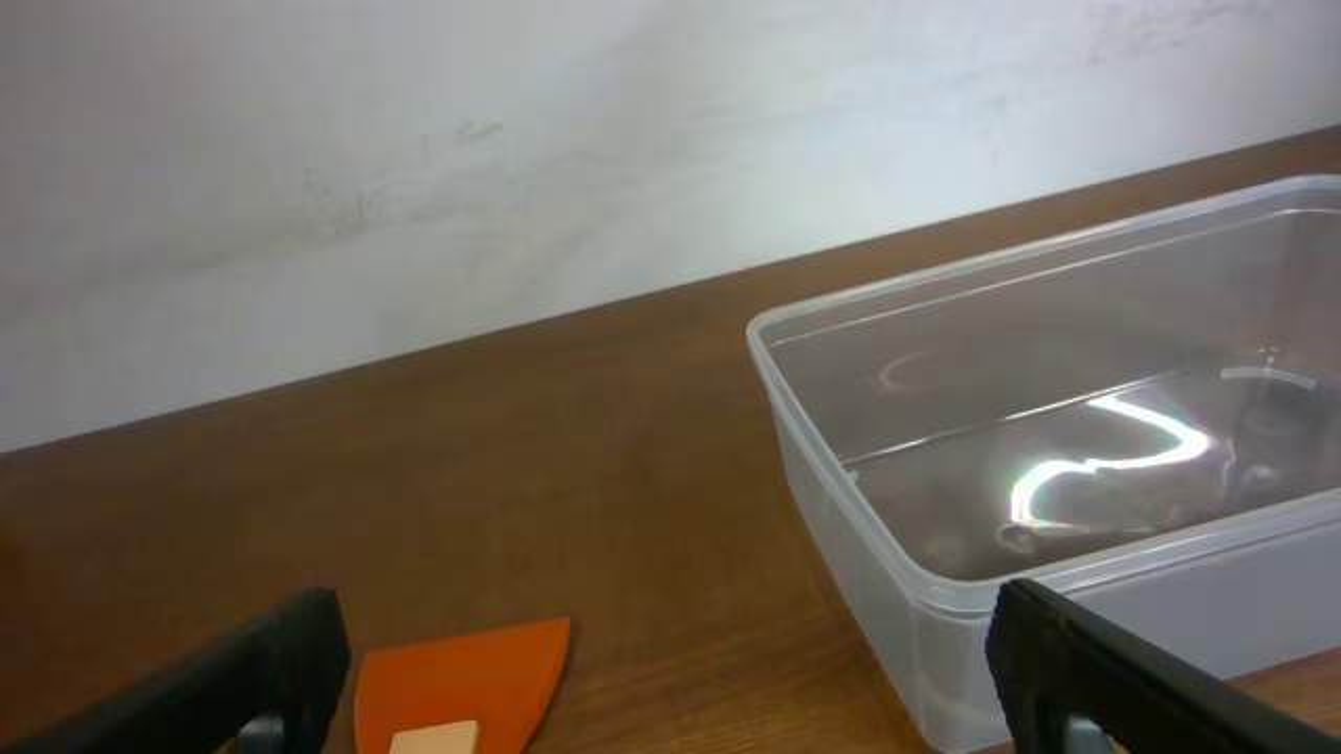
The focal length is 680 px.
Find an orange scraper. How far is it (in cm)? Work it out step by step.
Location: (482, 677)
Edge pixels: (354, 716), (557, 682)
Size in pixels = √((557 - 354)² + (716 - 682)²) = 206 px
True size ≈ 8.5 cm
Depth = focal length · true size / size in pixels = 680 · 8.5 / 206 = 28.1 cm
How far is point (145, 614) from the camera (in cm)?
37.7
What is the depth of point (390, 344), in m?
0.61
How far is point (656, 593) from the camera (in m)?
0.32
